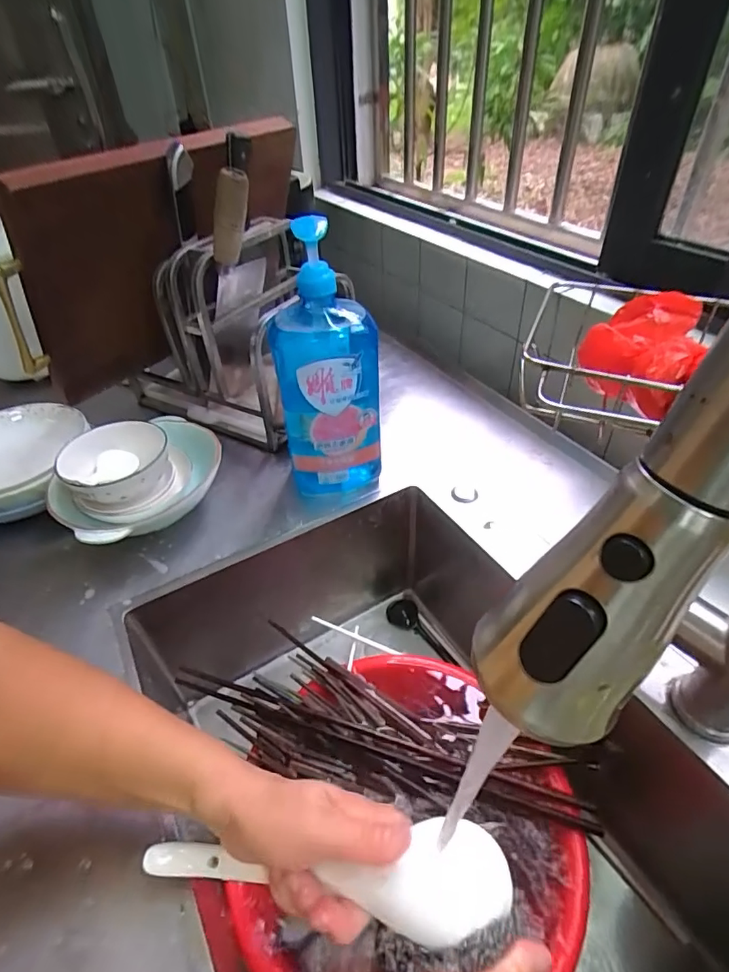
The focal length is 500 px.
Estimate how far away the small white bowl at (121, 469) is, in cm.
55.8
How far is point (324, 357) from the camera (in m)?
0.49
